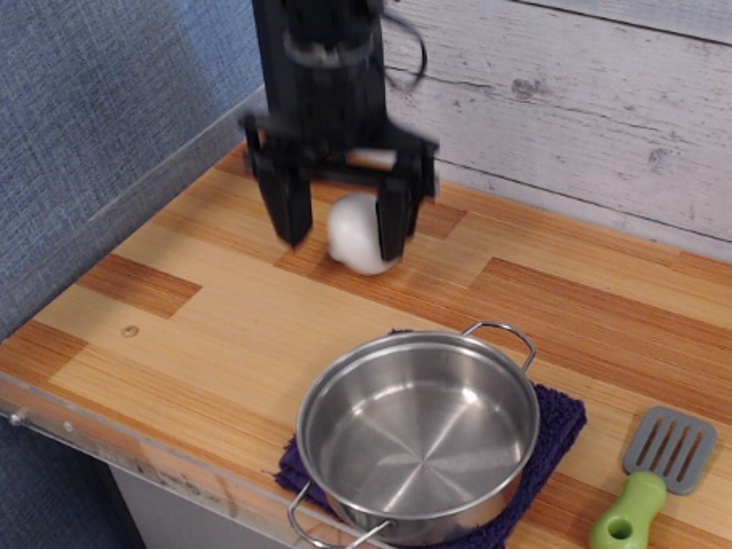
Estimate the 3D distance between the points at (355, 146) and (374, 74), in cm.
3.7
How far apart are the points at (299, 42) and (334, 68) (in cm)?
2.1
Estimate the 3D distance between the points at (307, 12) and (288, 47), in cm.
2.1
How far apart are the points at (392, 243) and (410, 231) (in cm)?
2.4
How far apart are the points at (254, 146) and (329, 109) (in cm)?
5.8
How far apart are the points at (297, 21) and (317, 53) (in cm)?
1.6
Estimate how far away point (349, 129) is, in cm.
45.8
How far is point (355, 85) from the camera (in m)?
0.447
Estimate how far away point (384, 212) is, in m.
0.480
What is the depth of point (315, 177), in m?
0.489
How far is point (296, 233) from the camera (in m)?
0.517
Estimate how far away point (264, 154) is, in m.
0.483
